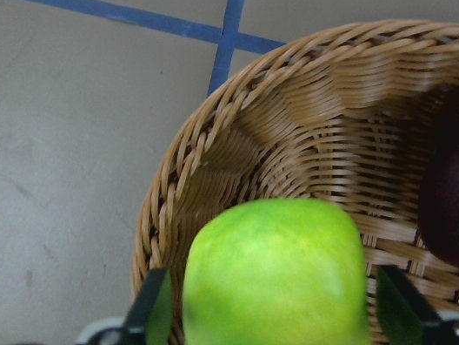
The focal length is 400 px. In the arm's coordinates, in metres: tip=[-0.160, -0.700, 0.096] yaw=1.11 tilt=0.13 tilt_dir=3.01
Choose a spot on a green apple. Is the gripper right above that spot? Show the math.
Green apple: at (276, 268)
Spot straight below the gripper: (271, 276)
Offset right in the image ≈ 0.002 m
Offset up in the image ≈ 0.003 m
Image right, in the arm's axes = (cos(yaw), sin(yaw)) = (cos(1.11), sin(1.11)) = (0.445, 0.896)
Image up, in the arm's axes = (-sin(yaw), cos(yaw)) = (-0.896, 0.445)
Move = offset right × image right + offset up × image up = 0.002 × (0.445, 0.896) + 0.003 × (-0.896, 0.445) = (-0.002, 0.003) m
Target = tip + move = (-0.160, -0.700) + (-0.002, 0.003) = (-0.162, -0.697) m
Distance to move = √((-0.002)² + 0.003²) = 0.004 m
Lined up (within 0.02 m)? 0.004 < 0.02, so yes
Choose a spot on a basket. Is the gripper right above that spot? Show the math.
Basket: at (329, 118)
Spot straight below the gripper: (271, 276)
Offset right in the image ≈ 0.037 m
Offset up in the image ≈ 0.067 m
Image right, in the arm's axes = (cos(yaw), sin(yaw)) = (cos(1.11), sin(1.11)) = (0.445, 0.896)
Image up, in the arm's axes = (-sin(yaw), cos(yaw)) = (-0.896, 0.445)
Move = offset right × image right + offset up × image up = 0.037 × (0.445, 0.896) + 0.067 × (-0.896, 0.445) = (-0.044, 0.063) m
Target = tip + move = (-0.160, -0.700) + (-0.044, 0.063) = (-0.204, -0.637) m
Distance to move = √((-0.044)² + 0.063²) = 0.077 m
Lined up (within 0.02 m)? 0.077 ≥ 0.02, so no
